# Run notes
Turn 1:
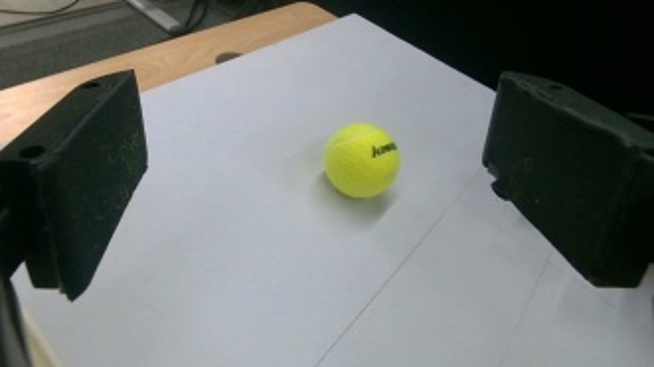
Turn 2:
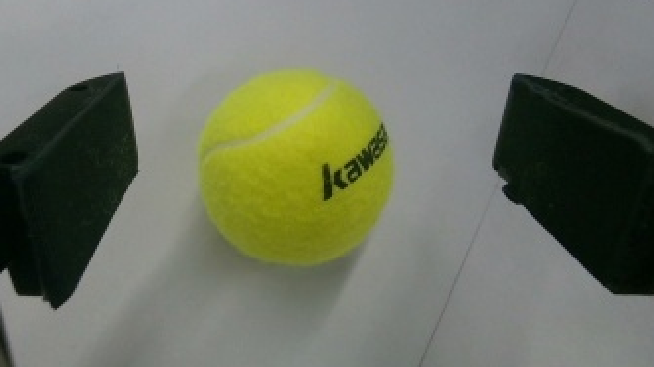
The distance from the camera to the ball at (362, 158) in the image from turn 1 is 35.4 cm.
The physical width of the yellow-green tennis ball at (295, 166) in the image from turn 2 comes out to 6.1 cm.
